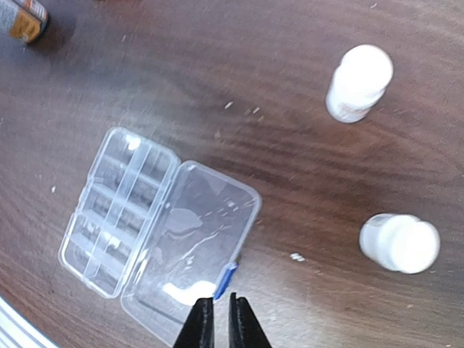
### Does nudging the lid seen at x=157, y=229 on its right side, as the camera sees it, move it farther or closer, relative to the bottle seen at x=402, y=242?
farther

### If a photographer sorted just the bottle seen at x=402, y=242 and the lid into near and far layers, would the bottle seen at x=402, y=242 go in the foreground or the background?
the foreground

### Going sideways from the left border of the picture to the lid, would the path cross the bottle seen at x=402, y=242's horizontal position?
no

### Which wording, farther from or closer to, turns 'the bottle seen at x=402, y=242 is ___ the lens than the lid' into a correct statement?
closer to

